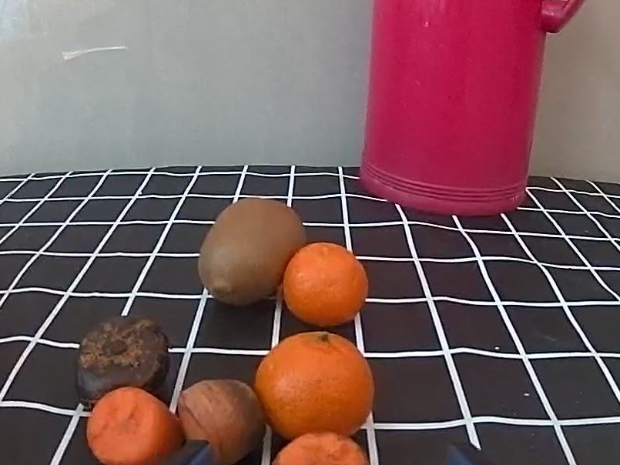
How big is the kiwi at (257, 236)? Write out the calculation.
Real span ~ 5.8 cm
Endpoints: (218, 300), (279, 201)
Span in the image = sqrt((279 - 218)**2 + (300 - 201)**2) = 116 px
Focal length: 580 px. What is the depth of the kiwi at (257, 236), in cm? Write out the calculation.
Depth = focal length * real span / span in the image = 580 * 5.8 / 116 = 29.0 cm
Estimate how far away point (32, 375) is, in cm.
22.8
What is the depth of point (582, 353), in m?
0.26
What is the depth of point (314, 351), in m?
0.19
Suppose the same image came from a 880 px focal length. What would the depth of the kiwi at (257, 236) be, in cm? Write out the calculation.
Depth = focal length * real span / span in the image = 880 * 5.8 / 116 = 44.0 cm
